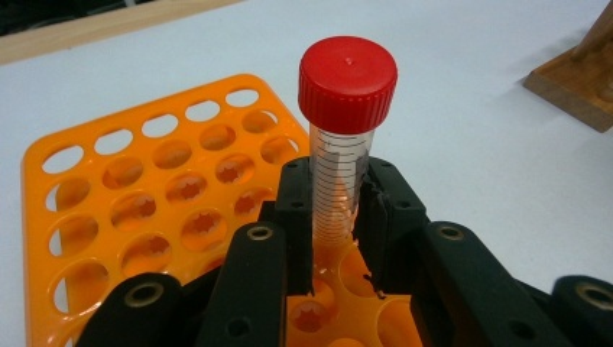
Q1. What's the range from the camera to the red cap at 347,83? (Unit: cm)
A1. 5.6

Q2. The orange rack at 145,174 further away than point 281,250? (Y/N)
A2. Y

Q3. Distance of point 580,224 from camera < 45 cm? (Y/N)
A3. Y

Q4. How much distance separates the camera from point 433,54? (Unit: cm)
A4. 28.6

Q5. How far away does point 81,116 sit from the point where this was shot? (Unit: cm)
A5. 22.9

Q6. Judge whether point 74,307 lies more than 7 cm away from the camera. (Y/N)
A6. Y

